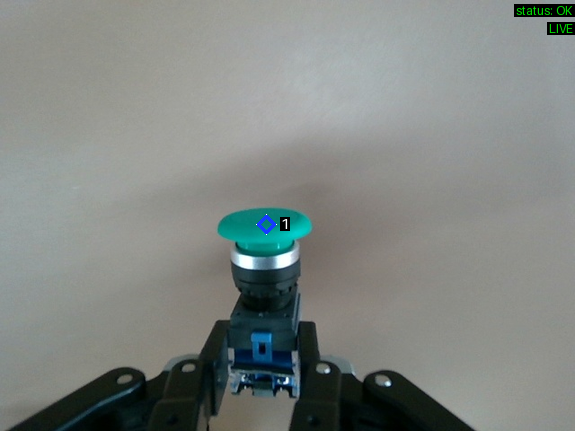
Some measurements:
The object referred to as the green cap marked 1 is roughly 0.037 metres long.
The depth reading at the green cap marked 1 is 0.139 metres.
